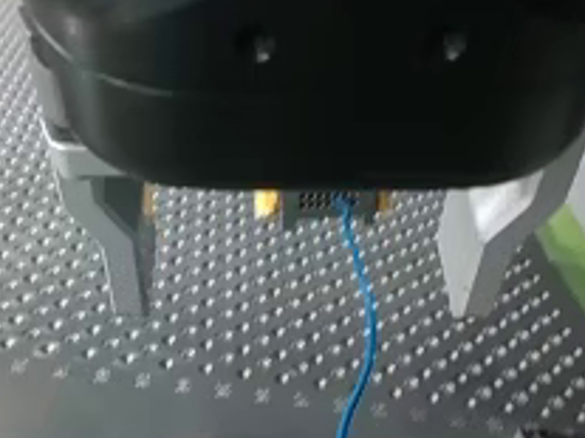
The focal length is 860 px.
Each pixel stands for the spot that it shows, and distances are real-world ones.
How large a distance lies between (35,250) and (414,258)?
0.25m

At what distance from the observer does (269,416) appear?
0.41 meters

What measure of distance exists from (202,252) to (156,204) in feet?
0.21

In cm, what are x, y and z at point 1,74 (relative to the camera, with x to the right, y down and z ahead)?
(-24.6, -12.2, 71.8)

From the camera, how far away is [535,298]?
56.6 cm

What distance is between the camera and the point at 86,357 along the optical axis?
1.394 feet

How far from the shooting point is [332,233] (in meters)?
0.59

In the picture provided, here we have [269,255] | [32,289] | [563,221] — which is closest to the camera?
[32,289]

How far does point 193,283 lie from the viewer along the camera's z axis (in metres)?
0.50

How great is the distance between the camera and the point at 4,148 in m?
0.60

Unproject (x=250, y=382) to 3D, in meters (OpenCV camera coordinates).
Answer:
(-0.021, 0.083, 0.429)

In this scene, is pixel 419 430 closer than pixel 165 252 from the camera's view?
Yes

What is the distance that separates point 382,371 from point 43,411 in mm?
180

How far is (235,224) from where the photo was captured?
22.52 inches

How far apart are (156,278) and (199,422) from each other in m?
0.12

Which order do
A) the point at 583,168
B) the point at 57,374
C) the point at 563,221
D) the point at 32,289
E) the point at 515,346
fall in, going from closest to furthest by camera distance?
the point at 57,374
the point at 32,289
the point at 515,346
the point at 563,221
the point at 583,168

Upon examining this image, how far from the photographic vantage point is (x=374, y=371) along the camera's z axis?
1.512ft

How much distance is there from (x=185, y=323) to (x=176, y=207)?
13.0 centimetres

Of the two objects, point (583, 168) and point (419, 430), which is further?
point (583, 168)

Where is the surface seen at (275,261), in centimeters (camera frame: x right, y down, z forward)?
(-1.1, 2.7, 54.0)

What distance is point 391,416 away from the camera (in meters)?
0.43

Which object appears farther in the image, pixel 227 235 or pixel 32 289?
pixel 227 235
